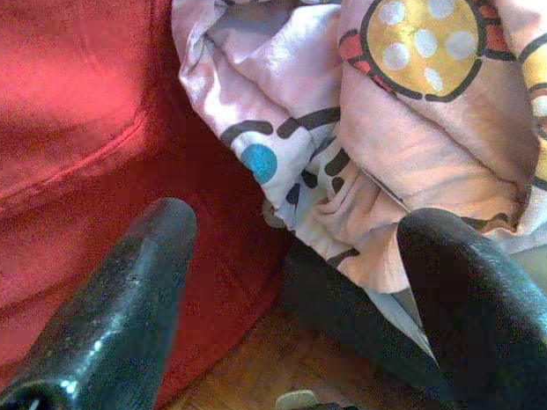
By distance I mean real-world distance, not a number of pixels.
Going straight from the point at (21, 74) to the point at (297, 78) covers 5.8 inches.
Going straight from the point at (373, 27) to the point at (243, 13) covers 3.7 inches.
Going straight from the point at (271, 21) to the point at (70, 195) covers 7.1 inches.
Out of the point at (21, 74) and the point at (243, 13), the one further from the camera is the point at (243, 13).
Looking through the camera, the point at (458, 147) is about 7.5 inches away.
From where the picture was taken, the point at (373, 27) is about 7.6 inches away.
